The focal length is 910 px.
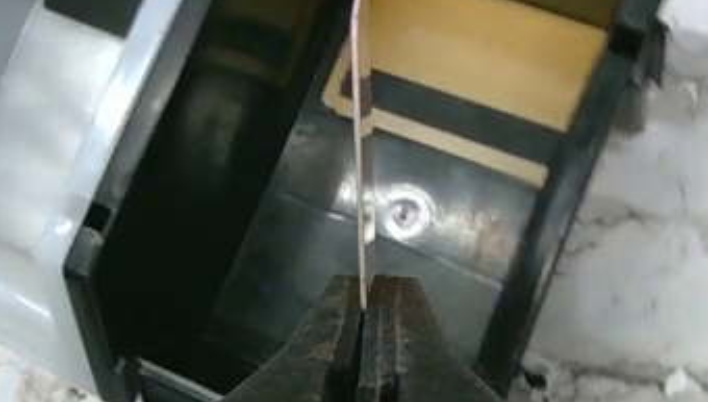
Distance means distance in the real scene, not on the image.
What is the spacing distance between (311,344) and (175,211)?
0.162 m

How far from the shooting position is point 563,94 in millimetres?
284

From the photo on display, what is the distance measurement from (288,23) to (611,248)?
0.401ft

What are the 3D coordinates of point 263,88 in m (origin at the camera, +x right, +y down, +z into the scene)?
(-0.028, -0.035, 0.283)

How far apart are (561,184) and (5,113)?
23.1cm

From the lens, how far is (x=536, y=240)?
0.207 meters

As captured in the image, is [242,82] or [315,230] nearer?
[242,82]

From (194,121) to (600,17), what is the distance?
5.01 inches

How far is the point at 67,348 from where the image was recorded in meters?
0.274

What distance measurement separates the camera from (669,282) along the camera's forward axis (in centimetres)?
27.0

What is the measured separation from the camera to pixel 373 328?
0.388ft

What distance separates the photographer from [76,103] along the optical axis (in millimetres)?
342

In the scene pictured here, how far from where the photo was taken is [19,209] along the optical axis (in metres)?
0.342

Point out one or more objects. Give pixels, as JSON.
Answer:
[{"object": "thin card", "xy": [363, 121]}]

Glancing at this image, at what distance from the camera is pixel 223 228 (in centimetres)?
29.4

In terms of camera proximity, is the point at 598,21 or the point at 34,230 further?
the point at 34,230

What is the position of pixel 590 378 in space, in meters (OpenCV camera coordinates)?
(0.072, 0.054, 0.272)

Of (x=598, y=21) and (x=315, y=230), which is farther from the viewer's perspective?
(x=315, y=230)
